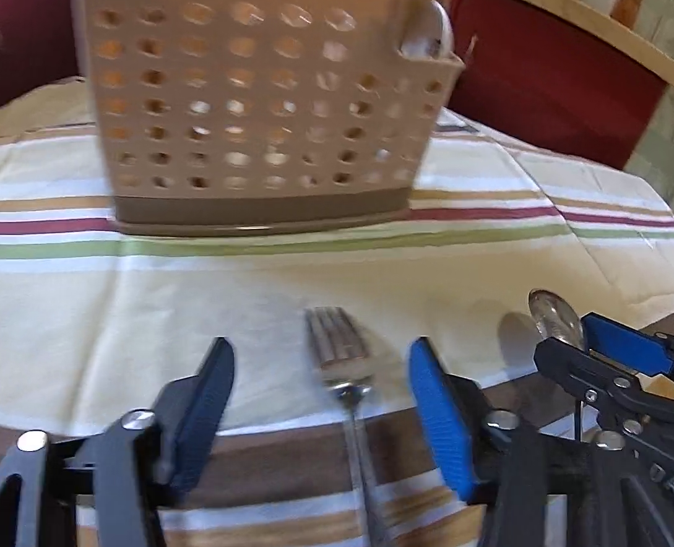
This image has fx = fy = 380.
Looking through the camera, the fork at <345, 379> is about 15.0 centimetres away.
The point at <55, 403> has a depth from the camera of 12.1 centimetres.
From where the picture was taken, the caddy at <255, 100> is about 15.0 centimetres away.
The distance between the lens and the point at <330, 389> is 15.2 centimetres.
The image puts the point at <197, 192> at a depth of 18.0 centimetres.
